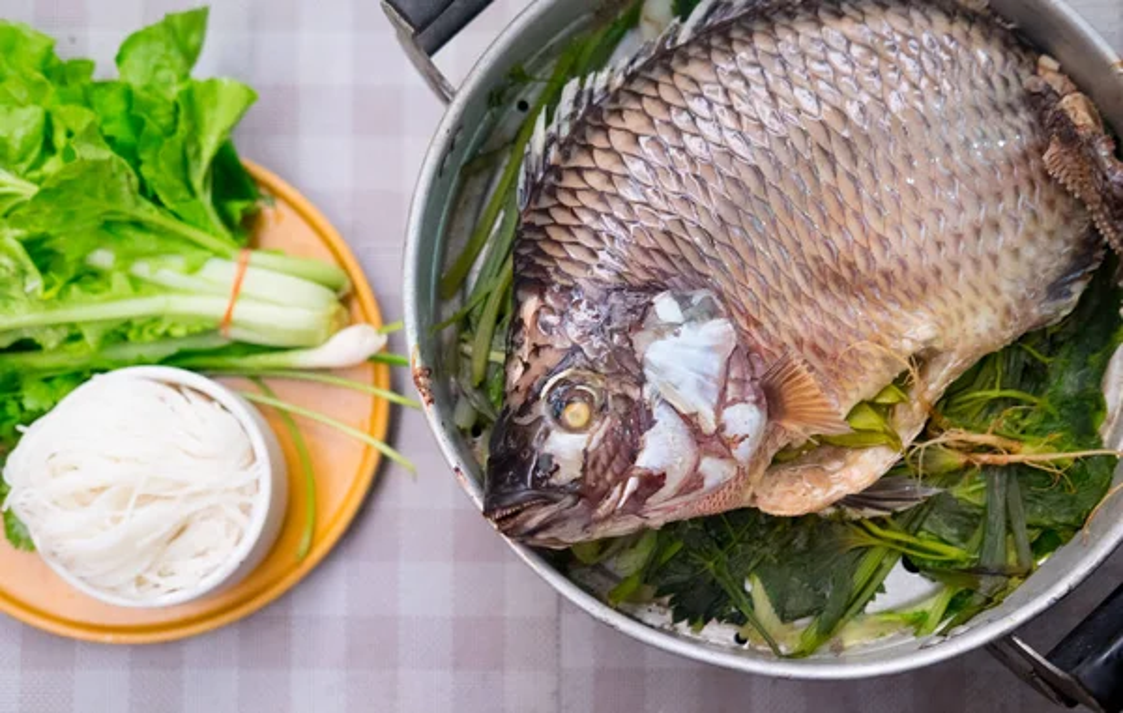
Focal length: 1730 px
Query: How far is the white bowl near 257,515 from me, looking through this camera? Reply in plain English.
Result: In camera coordinates, the white bowl near 257,515 has a depth of 64.3 cm.
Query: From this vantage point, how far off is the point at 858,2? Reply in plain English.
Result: The photo places the point at 858,2 at a depth of 55.8 cm.
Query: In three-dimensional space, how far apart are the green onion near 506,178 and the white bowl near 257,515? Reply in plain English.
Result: The segment joining the green onion near 506,178 and the white bowl near 257,515 has a length of 15.8 cm.
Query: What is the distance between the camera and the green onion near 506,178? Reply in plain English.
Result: The camera sees the green onion near 506,178 at a depth of 60.4 cm.
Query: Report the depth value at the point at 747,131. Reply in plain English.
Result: Along the camera's viewing axis, the point at 747,131 is 54.5 cm out.
